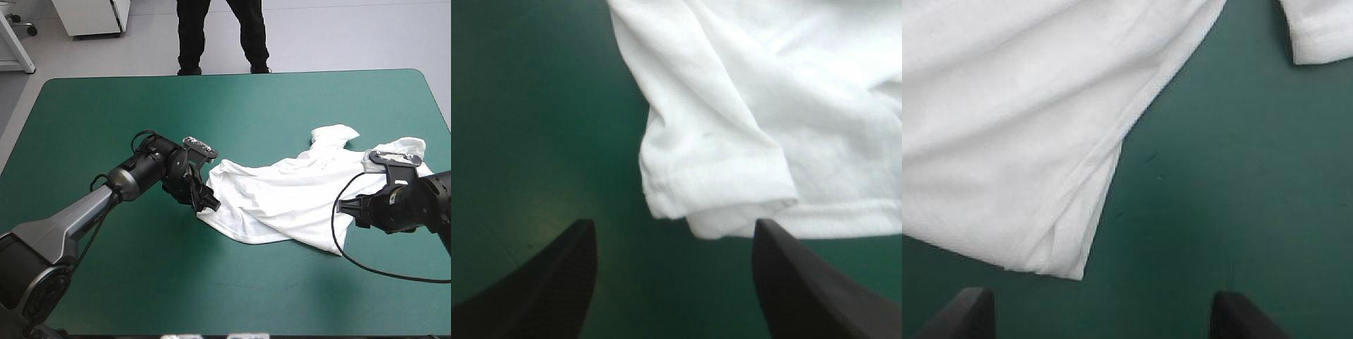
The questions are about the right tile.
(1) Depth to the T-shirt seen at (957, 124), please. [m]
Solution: I'd estimate 0.251 m.
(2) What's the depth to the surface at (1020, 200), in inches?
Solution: I'd estimate 10.2 in.
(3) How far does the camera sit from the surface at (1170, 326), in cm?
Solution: It's 26.7 cm away.
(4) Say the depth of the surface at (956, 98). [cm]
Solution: About 25.3 cm.
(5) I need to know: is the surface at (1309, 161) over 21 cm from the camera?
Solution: Yes.
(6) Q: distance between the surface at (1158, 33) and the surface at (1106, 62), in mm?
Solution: Just about 26 mm.
